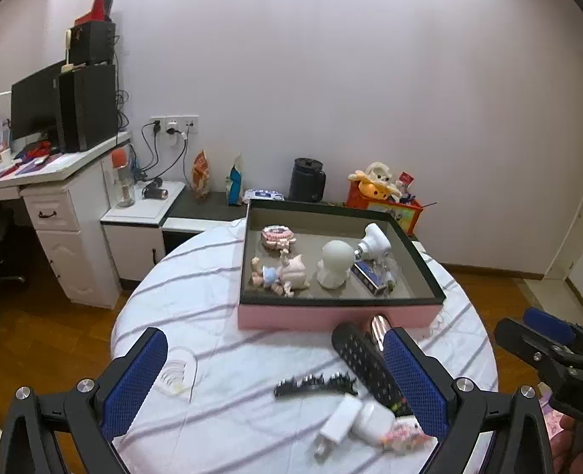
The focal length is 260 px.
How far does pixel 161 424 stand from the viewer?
0.600 feet

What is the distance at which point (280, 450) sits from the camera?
0.187m

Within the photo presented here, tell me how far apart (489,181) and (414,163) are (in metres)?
0.642

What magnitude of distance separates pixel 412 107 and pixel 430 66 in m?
0.265

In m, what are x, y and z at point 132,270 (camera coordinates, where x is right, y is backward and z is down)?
(-0.763, -1.090, 0.153)

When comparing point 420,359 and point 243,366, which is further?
point 243,366

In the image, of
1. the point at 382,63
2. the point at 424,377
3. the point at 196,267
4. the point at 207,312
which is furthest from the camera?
the point at 382,63

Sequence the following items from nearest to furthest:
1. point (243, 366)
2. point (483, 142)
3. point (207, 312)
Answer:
point (243, 366) → point (207, 312) → point (483, 142)

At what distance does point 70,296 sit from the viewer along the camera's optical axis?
3.169 feet

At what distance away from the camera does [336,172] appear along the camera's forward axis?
1.300 meters

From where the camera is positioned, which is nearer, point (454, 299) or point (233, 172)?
point (454, 299)

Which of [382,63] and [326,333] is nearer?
[326,333]

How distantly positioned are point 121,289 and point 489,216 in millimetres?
2375

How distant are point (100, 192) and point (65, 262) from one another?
0.361 meters

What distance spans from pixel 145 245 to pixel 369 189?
996mm

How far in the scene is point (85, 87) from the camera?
26.14 inches

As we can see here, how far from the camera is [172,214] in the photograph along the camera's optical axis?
1.070 meters

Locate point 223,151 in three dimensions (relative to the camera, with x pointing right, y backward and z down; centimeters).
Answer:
(-32.7, -120.1, -42.2)

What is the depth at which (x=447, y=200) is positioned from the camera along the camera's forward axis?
4.614 feet

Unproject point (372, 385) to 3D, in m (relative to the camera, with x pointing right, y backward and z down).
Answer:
(0.095, -0.252, 0.166)

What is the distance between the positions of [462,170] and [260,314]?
1552 mm

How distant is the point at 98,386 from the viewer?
55mm

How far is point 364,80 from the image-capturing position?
1.043 meters
